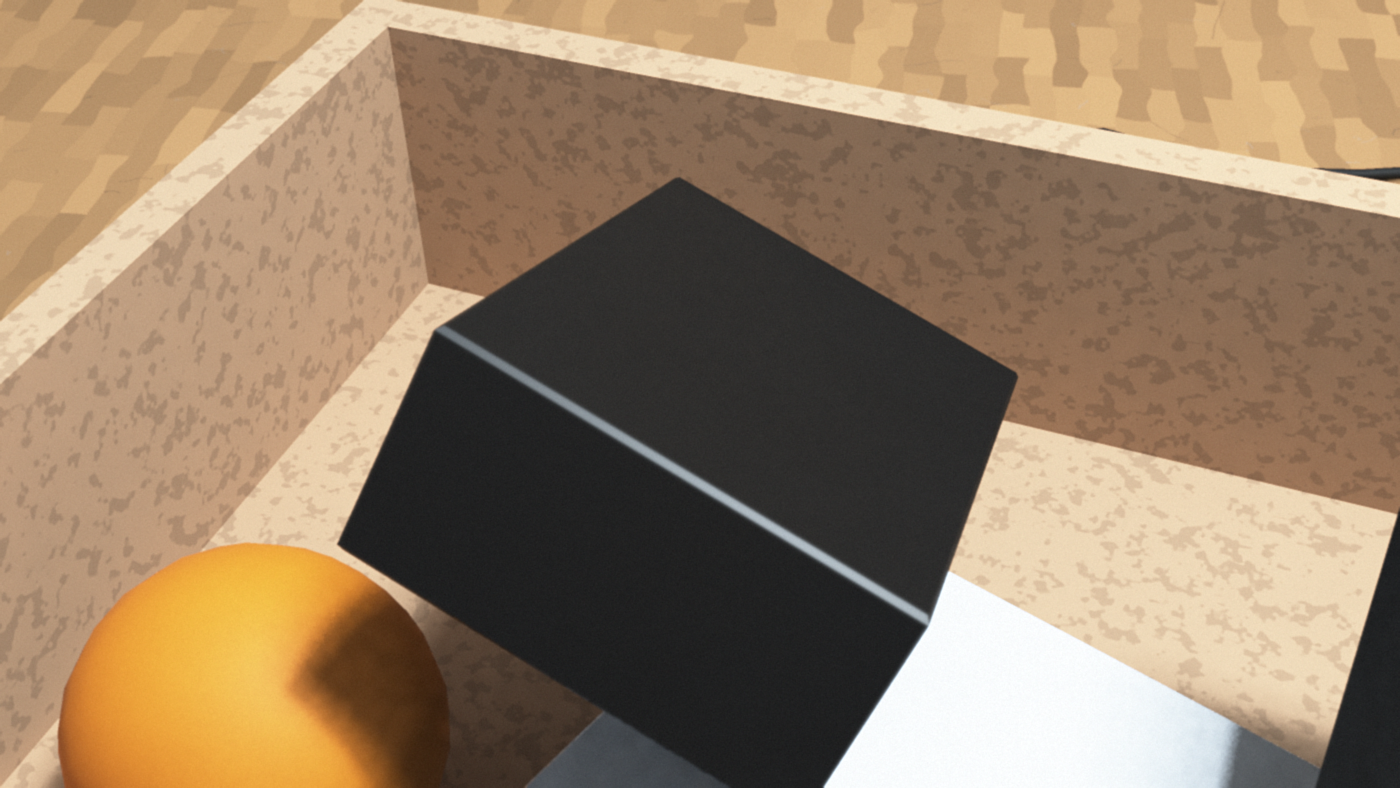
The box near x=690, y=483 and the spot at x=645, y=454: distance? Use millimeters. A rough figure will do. 7 millimeters
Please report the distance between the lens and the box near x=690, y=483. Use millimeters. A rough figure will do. 207 millimeters
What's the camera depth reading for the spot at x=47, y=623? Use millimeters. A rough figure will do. 310 millimeters
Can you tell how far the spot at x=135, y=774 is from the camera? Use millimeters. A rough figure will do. 249 millimeters
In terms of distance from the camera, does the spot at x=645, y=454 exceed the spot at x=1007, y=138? nope
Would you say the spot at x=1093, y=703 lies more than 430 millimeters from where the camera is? nope
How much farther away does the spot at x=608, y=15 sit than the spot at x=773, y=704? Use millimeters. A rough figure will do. 318 millimeters
